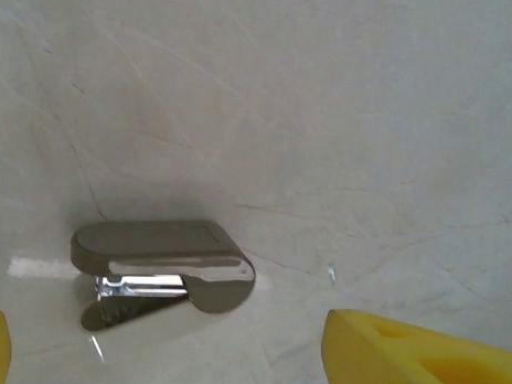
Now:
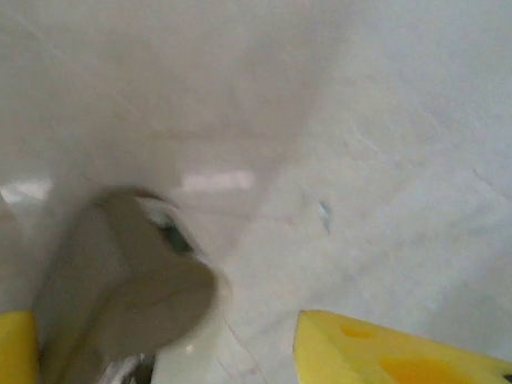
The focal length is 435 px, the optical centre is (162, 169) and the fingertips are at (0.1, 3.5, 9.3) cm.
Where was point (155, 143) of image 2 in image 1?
[235, 210]
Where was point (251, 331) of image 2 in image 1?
[277, 354]
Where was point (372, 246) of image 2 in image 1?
[364, 304]
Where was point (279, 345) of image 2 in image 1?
[296, 370]
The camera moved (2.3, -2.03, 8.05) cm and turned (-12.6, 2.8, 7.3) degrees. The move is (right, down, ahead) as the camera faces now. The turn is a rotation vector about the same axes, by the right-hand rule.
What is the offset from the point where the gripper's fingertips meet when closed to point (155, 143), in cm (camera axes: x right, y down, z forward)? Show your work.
Same point in image 1: (235, 210)
Lens distortion: small
Corrected for the turn = (235, 210) rotated by (12.6, -2.8, -7.3) degrees = (212, 106)
Disparity in x = 212 − 155 = 57 px
Pixels from centre = 212 − 162 = 50 px
Depth = (focal length × move right − pixels from centre × move ahead) / disparity = (435 × 2.3 − 50 × 8.05) / 57 = (1000.5 − 402.5) / 57 = 598 / 57 = 10.5 cm
Right of the camera = (x − centre x) × depth / focal length = (155 − 162) × 10.5 / 435 = -0.2 cm
Down from the camera = (y − centre y) × depth / focal length = (143 − 169) × 10.5 / 435 = -0.6 cm
Offset = (right, down, depth) − fingertips = (-0.2, -0.6, 10.5) − (0.1, 3.5, 9.3) = (-0.3, -4.1, 1.2) cm
Between the fingers? no
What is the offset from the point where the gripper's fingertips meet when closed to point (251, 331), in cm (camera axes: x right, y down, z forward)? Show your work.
Same point in image 1: (277, 354)
Lens distortion: small
Corrected for the turn = (277, 354) rotated by (12.6, -2.8, -7.3) degrees = (263, 235)
Disparity in y = 235 − 331 = -96 px
Pixels from centre = 235 − 169 = 66 px
Depth = (focal length × move down − pixels from centre × move ahead) / disparity = (435 × (-2.03) − 66 × 8.05) / (-96) = (-883.05 − 531.3) / (-96) = -1414.35 / (-96) = 14.7 cm
Right of the camera = (x − centre x) × depth / focal length = (251 − 162) × 14.7 / 435 = 3.0 cm
Down from the camera = (y − centre y) × depth / focal length = (331 − 169) × 14.7 / 435 = 5.5 cm
Offset = (right, down, depth) − fingertips = (3.0, 5.5, 14.7) − (0.1, 3.5, 9.3) = (2.9, 2.0, 5.4) cm
Between the fingers? no
